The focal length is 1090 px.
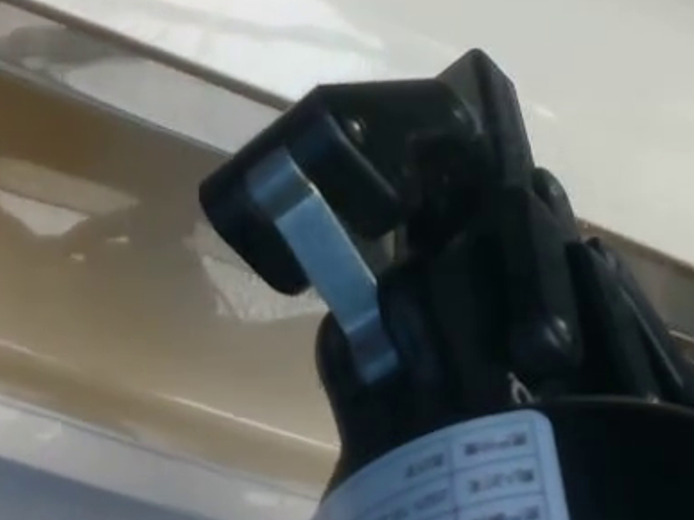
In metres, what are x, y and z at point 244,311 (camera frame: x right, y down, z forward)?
(-0.050, 0.025, 0.531)

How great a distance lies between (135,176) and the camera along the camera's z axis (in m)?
0.517

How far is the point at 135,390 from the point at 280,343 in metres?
0.074

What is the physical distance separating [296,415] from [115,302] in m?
0.105

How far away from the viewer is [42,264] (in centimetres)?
50.3

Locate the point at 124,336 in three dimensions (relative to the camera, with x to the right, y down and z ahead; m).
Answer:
(-0.105, 0.036, 0.514)

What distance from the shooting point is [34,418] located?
1.212 feet

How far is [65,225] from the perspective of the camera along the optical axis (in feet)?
1.663

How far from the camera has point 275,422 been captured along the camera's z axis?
21.17 inches

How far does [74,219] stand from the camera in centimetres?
50.8

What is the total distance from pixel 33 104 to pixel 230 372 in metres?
0.156

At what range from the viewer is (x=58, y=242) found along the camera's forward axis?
1.659ft

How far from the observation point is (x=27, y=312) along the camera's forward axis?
0.501 m

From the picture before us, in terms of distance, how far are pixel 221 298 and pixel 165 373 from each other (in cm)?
4.5

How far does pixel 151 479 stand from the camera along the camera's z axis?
38.0 centimetres

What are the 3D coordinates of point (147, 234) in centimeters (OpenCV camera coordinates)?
(-9.5, -1.2, 51.8)
